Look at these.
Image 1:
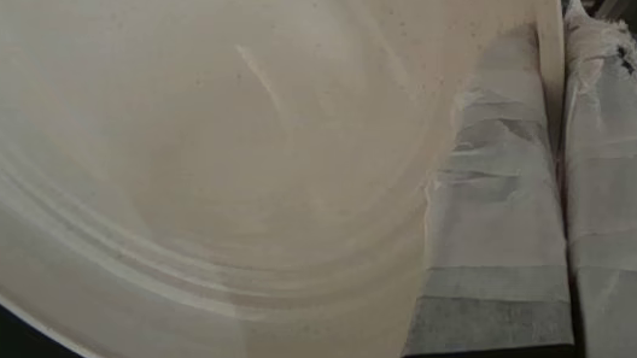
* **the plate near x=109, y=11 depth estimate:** 8.3 inches
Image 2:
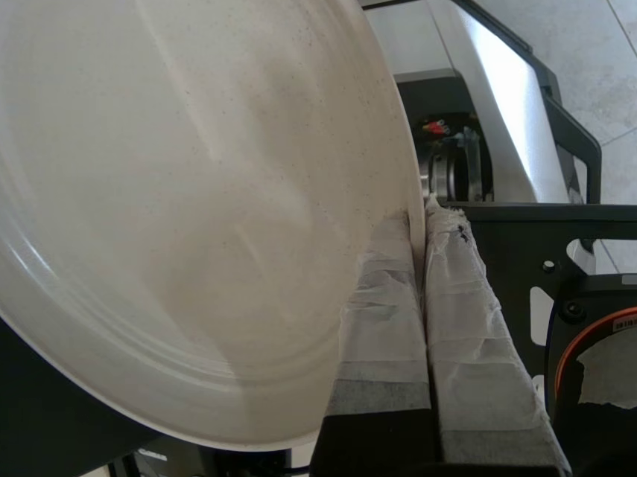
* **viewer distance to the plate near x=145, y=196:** 8.2 inches
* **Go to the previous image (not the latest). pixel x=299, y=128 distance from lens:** 7.9 inches
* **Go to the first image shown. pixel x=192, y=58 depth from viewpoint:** 8.2 inches
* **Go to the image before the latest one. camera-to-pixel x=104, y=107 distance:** 8.8 inches
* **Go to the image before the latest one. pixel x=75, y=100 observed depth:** 8.8 inches
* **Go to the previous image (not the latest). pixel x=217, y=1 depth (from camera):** 7.8 inches
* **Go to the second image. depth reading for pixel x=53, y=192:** 8.2 inches
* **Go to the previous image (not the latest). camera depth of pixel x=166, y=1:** 8.0 inches
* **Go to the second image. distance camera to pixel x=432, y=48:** 24.9 inches
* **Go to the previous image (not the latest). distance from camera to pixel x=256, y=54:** 7.9 inches
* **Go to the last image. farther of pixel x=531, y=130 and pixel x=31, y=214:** Pixel x=531, y=130
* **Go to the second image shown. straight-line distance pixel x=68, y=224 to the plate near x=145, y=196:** 1.4 inches
